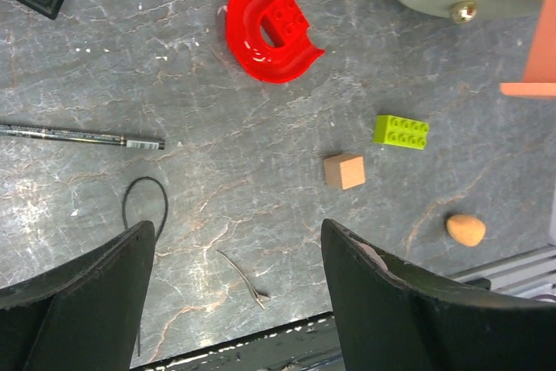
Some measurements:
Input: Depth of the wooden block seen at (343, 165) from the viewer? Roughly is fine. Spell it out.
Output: Three hundred forty-one millimetres.
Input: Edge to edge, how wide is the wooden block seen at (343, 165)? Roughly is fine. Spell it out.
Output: Forty millimetres.
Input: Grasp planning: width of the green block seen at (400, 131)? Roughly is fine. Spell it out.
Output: Thirty millimetres.
